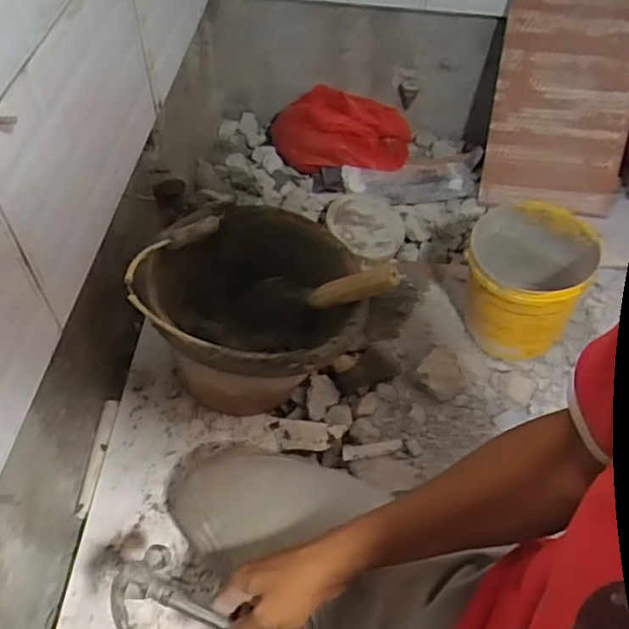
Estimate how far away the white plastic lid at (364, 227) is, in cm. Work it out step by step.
Opposite edges: (326, 226), (404, 226)
Real size ≈ 14.9 cm
Apparent size = 404 − 326 = 78 px
Focal length ≈ 620 px
Distance from the camera = focal length × real size / apparent size = 620 × 14.9 / 78 = 118.4 cm
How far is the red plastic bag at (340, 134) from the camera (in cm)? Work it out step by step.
Opposite edges: (269, 132), (410, 126)
Real size ≈ 28.4 cm
Apparent size = √((410 − 269)² + (132 − 126)²) = 141 px
Distance from the camera = focal length × real size / apparent size = 620 × 28.4 / 141 = 124.9 cm
